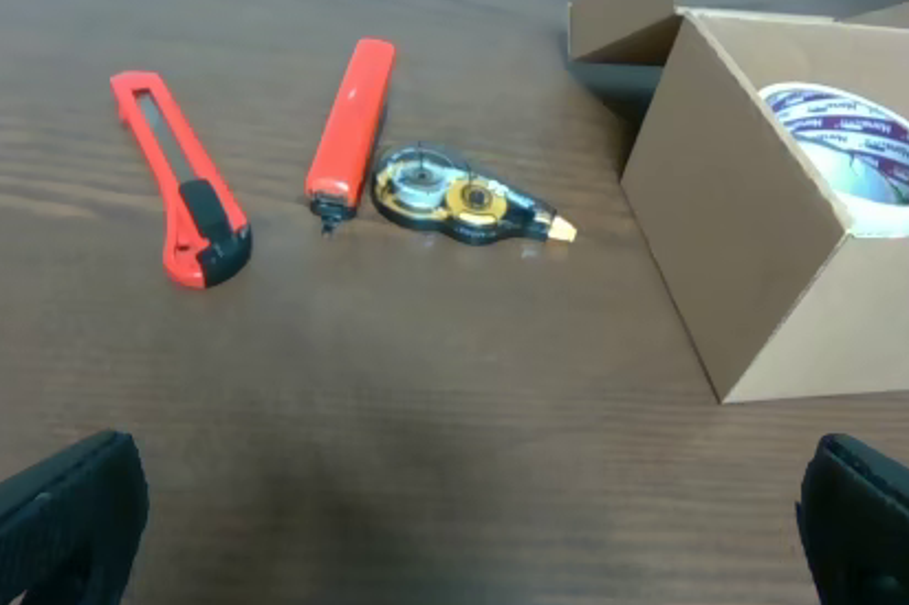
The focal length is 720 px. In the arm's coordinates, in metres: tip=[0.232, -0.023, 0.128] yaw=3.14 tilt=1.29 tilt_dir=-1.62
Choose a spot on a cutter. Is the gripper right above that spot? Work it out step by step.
Cutter: at (181, 181)
Going straight down, the gripper lands: below the image
Error right in the image ≈ -0.104 m
Error up in the image ≈ 0.191 m
Image right, in the arm's axes = (cos(yaw), sin(yaw)) = (cos(3.14), sin(3.14)) = (-1.000, 0.002)
Image up, in the arm's axes = (-sin(yaw), cos(yaw)) = (-0.002, -1.000)
Move = error right × image right + error up × image up = -0.104 × (-1.000, 0.002) + 0.191 × (-0.002, -1.000) = (0.104, -0.191) m
Target = tip + move = (0.232, -0.023) + (0.104, -0.191) = (0.336, -0.214) m
Length of the move = √(0.104² + (-0.191)²) = 0.217 m
Lined up (within 0.02 m)? 0.217 ≥ 0.02, so no
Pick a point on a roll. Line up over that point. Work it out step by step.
Roll: at (868, 157)
Going straight down, the gripper lands: below the image
Error right in the image ≈ 0.191 m
Error up in the image ≈ 0.203 m
Image right, in the arm's axes = (cos(yaw), sin(yaw)) = (cos(3.14), sin(3.14)) = (-1.000, 0.002)
Image up, in the arm's axes = (-sin(yaw), cos(yaw)) = (-0.002, -1.000)
Move = error right × image right + error up × image up = 0.191 × (-1.000, 0.002) + 0.203 × (-0.002, -1.000) = (-0.191, -0.203) m
Target = tip + move = (0.232, -0.023) + (-0.191, -0.203) = (0.041, -0.226) m
Length of the move = √((-0.191)² + (-0.203)²) = 0.279 m
Lined up before the move (within 0.02 m)? 0.279 ≥ 0.02, so no
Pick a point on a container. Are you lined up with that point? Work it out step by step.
Container: at (903, 243)
Going straight down, the gripper lands: below the image
Error right in the image ≈ 0.146 m
Error up in the image ≈ 0.112 m
Image right, in the arm's axes = (cos(yaw), sin(yaw)) = (cos(3.14), sin(3.14)) = (-1.000, 0.002)
Image up, in the arm's axes = (-sin(yaw), cos(yaw)) = (-0.002, -1.000)
Move = error right × image right + error up × image up = 0.146 × (-1.000, 0.002) + 0.112 × (-0.002, -1.000) = (-0.146, -0.112) m
Target = tip + move = (0.232, -0.023) + (-0.146, -0.112) = (0.086, -0.135) m
Length of the move = √((-0.146)² + (-0.112)²) = 0.184 m
Lined up (within 0.02 m)? 0.184 ≥ 0.02, so no
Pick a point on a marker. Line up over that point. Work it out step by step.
Marker: at (351, 117)
Going straight down, the gripper lands: below the image
Error right in the image ≈ -0.036 m
Error up in the image ≈ 0.219 m
Image right, in the arm's axes = (cos(yaw), sin(yaw)) = (cos(3.14), sin(3.14)) = (-1.000, 0.002)
Image up, in the arm's axes = (-sin(yaw), cos(yaw)) = (-0.002, -1.000)
Move = error right × image right + error up × image up = -0.036 × (-1.000, 0.002) + 0.219 × (-0.002, -1.000) = (0.036, -0.219) m
Target = tip + move = (0.232, -0.023) + (0.036, -0.219) = (0.268, -0.242) m
Length of the move = √(0.036² + (-0.219)²) = 0.222 m
Lined up before the move (within 0.02 m)? 0.222 ≥ 0.02, so no
